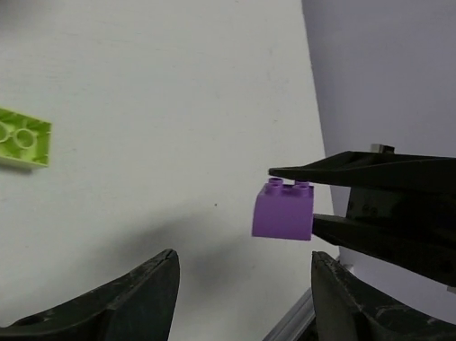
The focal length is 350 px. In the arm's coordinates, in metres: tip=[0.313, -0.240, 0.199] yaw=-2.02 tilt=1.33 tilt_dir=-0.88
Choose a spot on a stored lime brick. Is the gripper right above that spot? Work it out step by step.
Stored lime brick: at (10, 138)
Going straight down, the gripper lands at: (21, 268)
Error right in the picture ~ -0.027 m
Error up in the picture ~ 0.080 m
Picture right, in the arm's axes = (cos(yaw), sin(yaw)) = (cos(-2.02), sin(-2.02)) = (-0.434, -0.901)
Picture up, in the arm's axes = (-sin(yaw), cos(yaw)) = (0.901, -0.434)
Move = error right * picture right + error up * picture up = -0.027 * (-0.434, -0.901) + 0.080 * (0.901, -0.434) = (0.084, -0.010) m
Target = tip + move = (0.313, -0.240) + (0.084, -0.010) = (0.397, -0.250) m
Length of the move = sqrt(0.084**2 + (-0.010)**2) = 0.085 m
Lined up (within 0.02 m)? 0.085 >= 0.02, so no
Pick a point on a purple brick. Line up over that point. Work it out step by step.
Purple brick: at (284, 206)
Going straight down, the gripper lands at: (21, 268)
Error right in the picture ~ 0.040 m
Error up in the picture ~ 0.030 m
Picture right, in the arm's axes = (cos(yaw), sin(yaw)) = (cos(-2.02), sin(-2.02)) = (-0.434, -0.901)
Picture up, in the arm's axes = (-sin(yaw), cos(yaw)) = (0.901, -0.434)
Move = error right * picture right + error up * picture up = 0.040 * (-0.434, -0.901) + 0.030 * (0.901, -0.434) = (0.010, -0.049) m
Target = tip + move = (0.313, -0.240) + (0.010, -0.049) = (0.323, -0.289) m
Length of the move = sqrt(0.010**2 + (-0.049)**2) = 0.050 m
Lined up already (within 0.02 m)? 0.050 >= 0.02, so no
